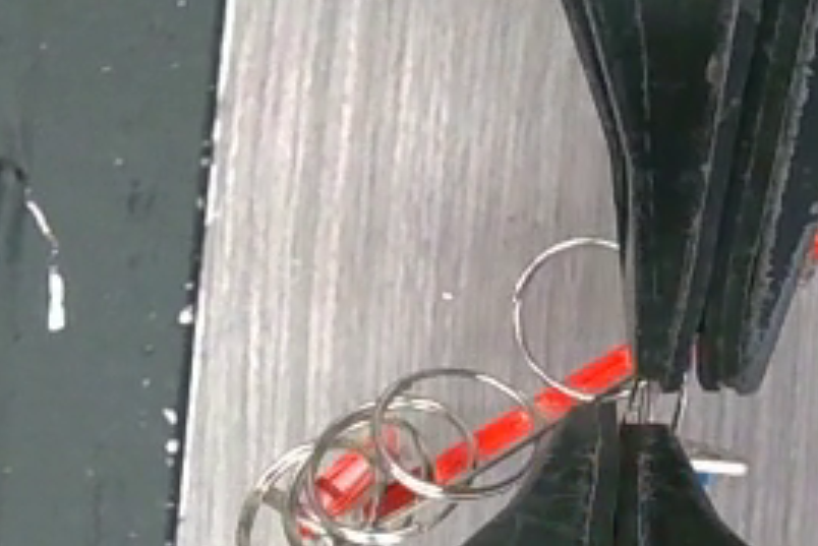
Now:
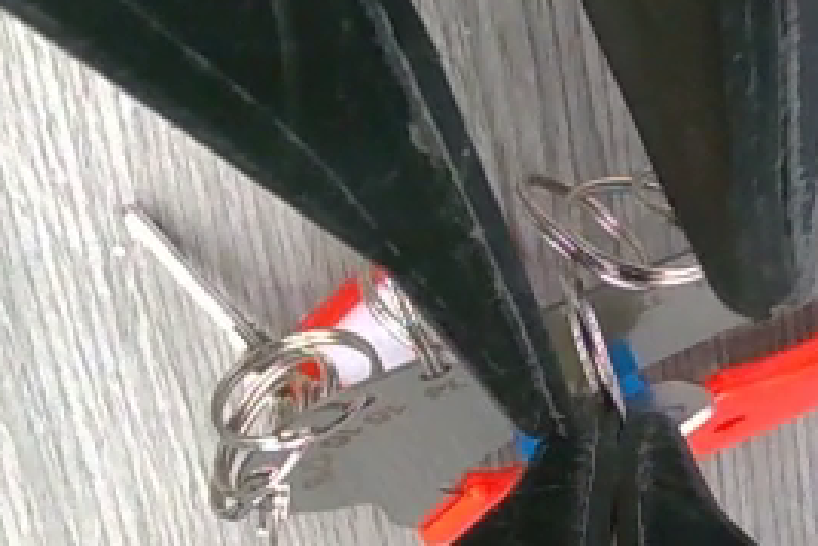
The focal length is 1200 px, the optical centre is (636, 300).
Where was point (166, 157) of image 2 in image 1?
[500, 239]
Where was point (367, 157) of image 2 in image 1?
moved
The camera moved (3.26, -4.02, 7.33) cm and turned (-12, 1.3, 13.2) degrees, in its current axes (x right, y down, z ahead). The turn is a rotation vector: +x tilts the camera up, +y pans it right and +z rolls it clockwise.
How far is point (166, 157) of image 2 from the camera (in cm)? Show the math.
Same point in image 1: (500, 239)
Lens distortion: small
With the camera's turn undone = (500, 239) rotated by (12, -1.3, -13.2) degrees = (428, 20)
Disparity in x = 428 − 166 = 262 px
Pixels from centre = 428 − 636 = -208 px
Depth = (focal length × move right − pixels from centre × move ahead) ÷ disparity = (1200 × 3.26 − (-208) × 7.33) ÷ 262 = (3912 − (-1524.64)) ÷ 262 = 5436.64 ÷ 262 = 20.8 cm
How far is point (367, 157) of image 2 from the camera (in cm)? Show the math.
Same point in image 1: it moved, so can't triangulate
Estimated depth ≈ 8.0 cm
